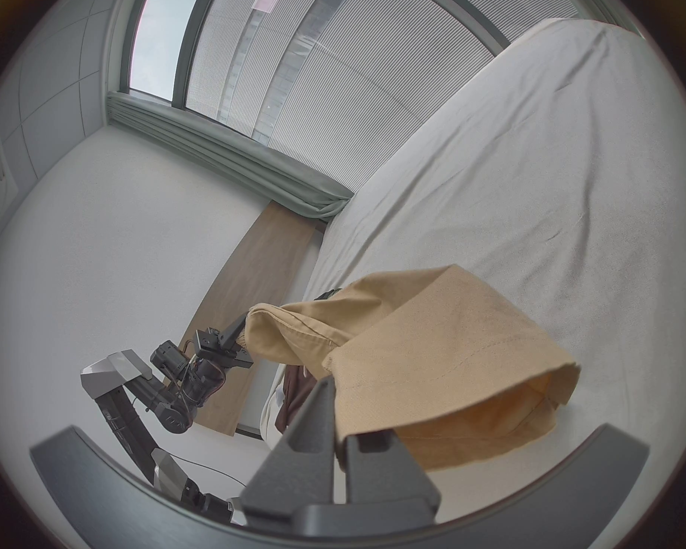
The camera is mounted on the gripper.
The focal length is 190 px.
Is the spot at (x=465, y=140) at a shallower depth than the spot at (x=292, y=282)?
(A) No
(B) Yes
(B)

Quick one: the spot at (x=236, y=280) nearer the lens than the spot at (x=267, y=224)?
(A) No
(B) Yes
(B)

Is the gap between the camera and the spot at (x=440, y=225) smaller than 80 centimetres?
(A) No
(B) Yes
(B)

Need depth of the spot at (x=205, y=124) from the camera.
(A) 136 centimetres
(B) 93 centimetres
(B)

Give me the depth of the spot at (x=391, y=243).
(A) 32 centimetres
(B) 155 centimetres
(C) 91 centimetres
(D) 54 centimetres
(D)

